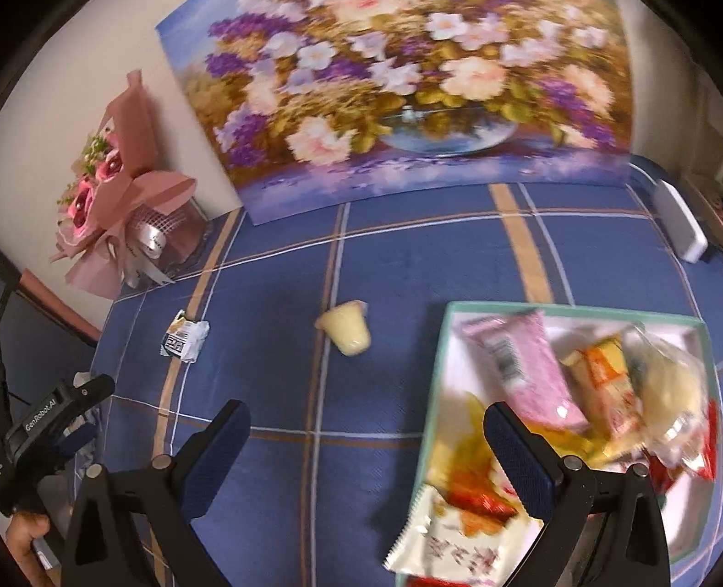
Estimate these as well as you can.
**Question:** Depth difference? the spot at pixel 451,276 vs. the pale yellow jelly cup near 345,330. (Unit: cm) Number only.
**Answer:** 4

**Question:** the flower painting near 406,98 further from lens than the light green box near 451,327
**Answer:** Yep

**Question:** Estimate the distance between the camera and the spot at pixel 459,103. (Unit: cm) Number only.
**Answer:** 25

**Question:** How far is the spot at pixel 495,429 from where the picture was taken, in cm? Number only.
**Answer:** 9

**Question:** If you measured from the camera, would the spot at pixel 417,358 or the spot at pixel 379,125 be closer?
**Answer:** spot at pixel 417,358

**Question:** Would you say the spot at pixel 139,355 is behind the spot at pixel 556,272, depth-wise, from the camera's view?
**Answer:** Yep

